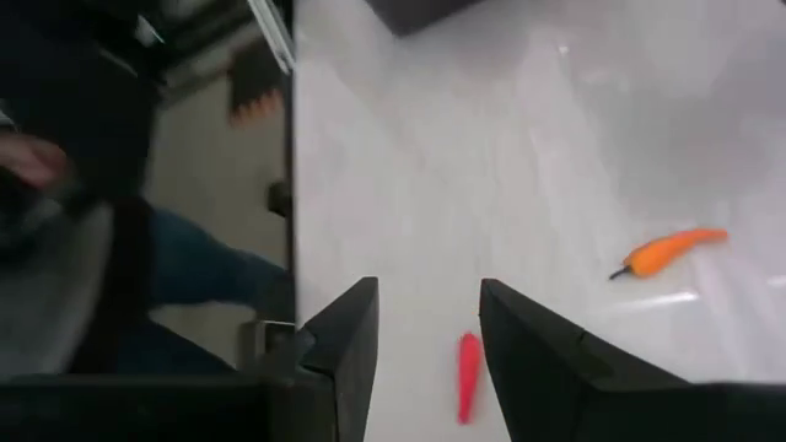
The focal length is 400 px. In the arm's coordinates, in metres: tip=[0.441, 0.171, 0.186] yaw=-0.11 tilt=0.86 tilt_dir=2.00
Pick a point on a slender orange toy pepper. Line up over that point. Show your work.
Slender orange toy pepper: at (656, 253)
Spot straight below the gripper: (555, 336)
Error right in the picture ~ 0.065 m
Error up in the picture ~ 0.044 m
Picture right, in the arm's axes = (cos(yaw), sin(yaw)) = (cos(-0.11), sin(-0.11)) = (0.994, -0.110)
Picture up, in the arm's axes = (-sin(yaw), cos(yaw)) = (0.110, 0.994)
Move = error right * picture right + error up * picture up = 0.065 * (0.994, -0.110) + 0.044 * (0.110, 0.994) = (0.069, 0.037) m
New position = tip + move = (0.441, 0.171) + (0.069, 0.037) = (0.510, 0.208) m
Length of the move = sqrt(0.069**2 + 0.037**2) = 0.078 m
Lined up already (within 0.02 m)? 0.078 >= 0.02, so no
